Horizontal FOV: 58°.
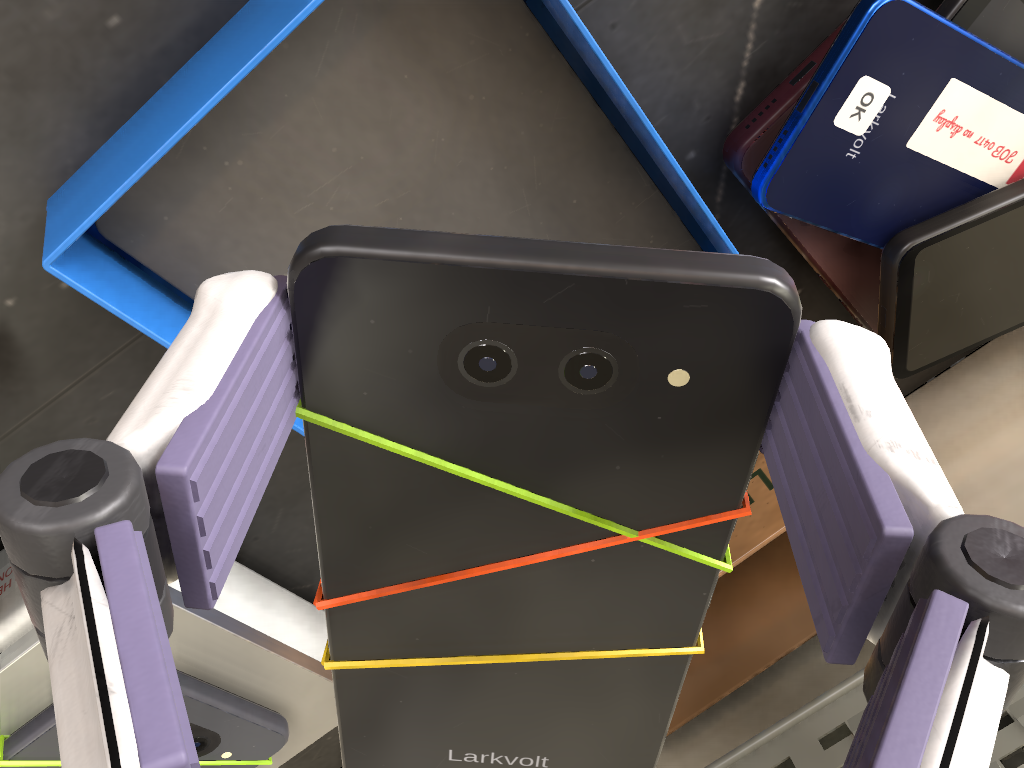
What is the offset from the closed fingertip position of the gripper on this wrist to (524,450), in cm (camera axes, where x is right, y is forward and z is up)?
(-0.2, 1.1, -0.9)

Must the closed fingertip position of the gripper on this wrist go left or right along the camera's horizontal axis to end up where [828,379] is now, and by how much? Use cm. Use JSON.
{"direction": "right", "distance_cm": 3.9}

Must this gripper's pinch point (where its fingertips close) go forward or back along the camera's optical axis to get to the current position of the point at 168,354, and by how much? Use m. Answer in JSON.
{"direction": "back", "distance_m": 0.018}

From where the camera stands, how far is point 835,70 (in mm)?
249

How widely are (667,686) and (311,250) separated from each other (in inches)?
4.63

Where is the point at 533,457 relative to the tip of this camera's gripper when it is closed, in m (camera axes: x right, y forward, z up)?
(0.000, 0.012, -0.011)

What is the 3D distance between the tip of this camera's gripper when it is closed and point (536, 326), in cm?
1.1

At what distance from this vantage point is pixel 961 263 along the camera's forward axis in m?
0.299

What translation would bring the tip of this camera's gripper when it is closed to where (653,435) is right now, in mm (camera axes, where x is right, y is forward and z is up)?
(19, 7, -7)

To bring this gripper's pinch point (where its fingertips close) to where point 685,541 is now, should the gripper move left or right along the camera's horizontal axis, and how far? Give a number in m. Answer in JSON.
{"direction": "right", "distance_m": 0.027}

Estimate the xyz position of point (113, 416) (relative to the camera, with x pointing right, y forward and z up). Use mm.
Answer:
(-119, 272, -10)

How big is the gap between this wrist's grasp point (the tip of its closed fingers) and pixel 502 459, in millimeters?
17

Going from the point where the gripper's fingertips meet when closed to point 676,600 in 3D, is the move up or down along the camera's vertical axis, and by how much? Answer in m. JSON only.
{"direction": "down", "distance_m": 0.039}

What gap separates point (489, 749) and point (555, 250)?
13.0 centimetres

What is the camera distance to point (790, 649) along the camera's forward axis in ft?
1.106

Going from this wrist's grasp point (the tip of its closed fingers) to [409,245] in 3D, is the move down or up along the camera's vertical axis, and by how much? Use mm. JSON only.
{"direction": "up", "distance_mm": 20}

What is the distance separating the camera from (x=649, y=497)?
0.153 meters

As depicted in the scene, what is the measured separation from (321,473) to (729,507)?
0.068 m

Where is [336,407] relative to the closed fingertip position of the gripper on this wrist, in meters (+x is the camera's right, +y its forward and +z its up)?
(-0.031, 0.007, -0.002)

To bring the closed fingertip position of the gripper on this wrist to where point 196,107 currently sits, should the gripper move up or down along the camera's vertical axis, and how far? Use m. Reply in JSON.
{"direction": "up", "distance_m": 0.061}
